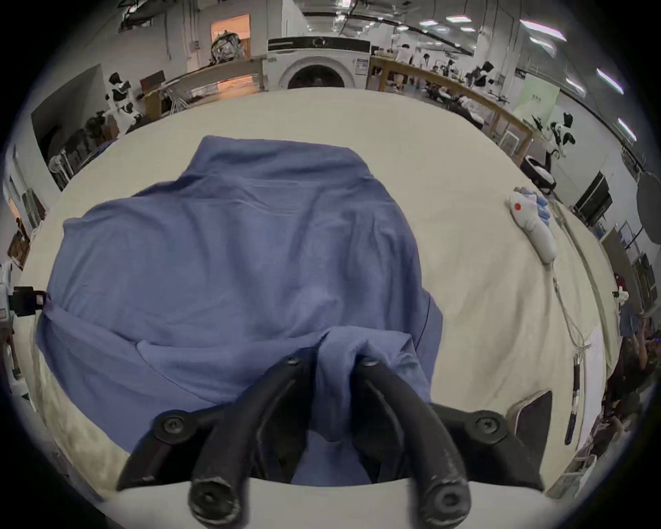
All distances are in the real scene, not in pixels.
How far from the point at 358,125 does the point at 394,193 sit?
0.216 m

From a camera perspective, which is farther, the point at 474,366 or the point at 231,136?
the point at 231,136

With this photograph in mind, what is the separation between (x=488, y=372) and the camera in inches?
4.49

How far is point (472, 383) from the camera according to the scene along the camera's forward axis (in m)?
0.112

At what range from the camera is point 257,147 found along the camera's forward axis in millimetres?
148

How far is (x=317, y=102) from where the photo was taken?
399mm

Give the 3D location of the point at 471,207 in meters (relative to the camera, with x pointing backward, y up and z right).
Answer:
(-0.215, 0.078, 0.193)

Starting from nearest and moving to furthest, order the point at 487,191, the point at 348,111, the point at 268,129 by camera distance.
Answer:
the point at 487,191 → the point at 268,129 → the point at 348,111

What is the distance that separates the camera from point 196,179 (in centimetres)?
14.0

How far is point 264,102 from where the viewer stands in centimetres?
40.7

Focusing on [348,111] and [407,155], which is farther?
[348,111]

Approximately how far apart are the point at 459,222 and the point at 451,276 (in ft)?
0.270

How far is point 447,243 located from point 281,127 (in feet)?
1.086

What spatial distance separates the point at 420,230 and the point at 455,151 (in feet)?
0.982

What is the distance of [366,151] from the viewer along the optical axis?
256 mm

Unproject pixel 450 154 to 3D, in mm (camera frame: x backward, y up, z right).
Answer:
(-297, 216, 236)

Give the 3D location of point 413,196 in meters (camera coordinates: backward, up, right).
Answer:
(-0.210, 0.081, 0.099)

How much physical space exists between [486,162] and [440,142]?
0.438ft

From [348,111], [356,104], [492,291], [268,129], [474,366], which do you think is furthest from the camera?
[356,104]

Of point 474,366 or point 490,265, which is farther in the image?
point 490,265

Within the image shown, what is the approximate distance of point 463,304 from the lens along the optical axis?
145mm

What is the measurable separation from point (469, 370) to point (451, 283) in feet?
0.260

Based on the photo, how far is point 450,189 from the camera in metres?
0.229
